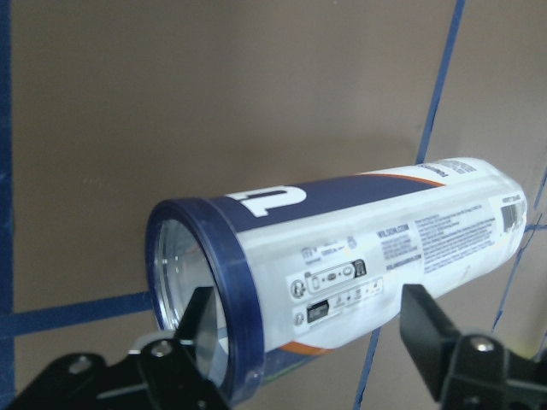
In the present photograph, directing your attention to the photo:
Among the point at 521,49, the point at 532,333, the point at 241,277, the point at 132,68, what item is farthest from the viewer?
the point at 532,333

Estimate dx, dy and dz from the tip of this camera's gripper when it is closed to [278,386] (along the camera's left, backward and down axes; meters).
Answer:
(0.013, -0.102, 0.081)

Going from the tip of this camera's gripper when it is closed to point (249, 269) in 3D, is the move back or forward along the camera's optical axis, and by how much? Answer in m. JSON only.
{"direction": "back", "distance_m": 0.036}

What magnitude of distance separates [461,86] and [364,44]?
0.10 m

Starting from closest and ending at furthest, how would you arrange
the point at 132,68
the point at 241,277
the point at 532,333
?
the point at 241,277 < the point at 132,68 < the point at 532,333

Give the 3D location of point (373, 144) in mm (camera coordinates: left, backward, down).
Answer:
(-57, -243, -36)

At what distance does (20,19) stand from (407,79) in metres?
0.20

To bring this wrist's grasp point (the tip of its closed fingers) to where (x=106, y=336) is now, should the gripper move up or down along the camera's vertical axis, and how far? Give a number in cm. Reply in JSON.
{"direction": "down", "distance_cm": 2.0}

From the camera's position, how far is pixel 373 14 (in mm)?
211

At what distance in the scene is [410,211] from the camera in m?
0.17

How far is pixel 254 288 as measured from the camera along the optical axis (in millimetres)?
123

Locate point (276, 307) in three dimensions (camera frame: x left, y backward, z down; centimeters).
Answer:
(0.1, -12.6, 3.3)

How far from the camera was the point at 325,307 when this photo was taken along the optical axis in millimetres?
138

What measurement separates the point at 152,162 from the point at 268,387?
169mm

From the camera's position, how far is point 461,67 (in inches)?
10.71

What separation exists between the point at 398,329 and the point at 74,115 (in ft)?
0.96

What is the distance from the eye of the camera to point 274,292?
12.6 centimetres

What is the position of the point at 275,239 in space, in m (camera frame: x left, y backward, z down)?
(0.002, -0.133, 0.012)

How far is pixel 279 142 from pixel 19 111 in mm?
109

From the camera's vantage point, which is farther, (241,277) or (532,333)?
(532,333)

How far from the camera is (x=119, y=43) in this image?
14.3 cm

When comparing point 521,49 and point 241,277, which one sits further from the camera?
point 521,49

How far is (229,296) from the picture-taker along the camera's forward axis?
119 mm

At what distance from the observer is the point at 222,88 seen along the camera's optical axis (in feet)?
0.57

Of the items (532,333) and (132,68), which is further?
(532,333)

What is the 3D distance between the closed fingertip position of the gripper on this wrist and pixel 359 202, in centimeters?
4.4

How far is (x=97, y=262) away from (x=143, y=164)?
1.75 inches
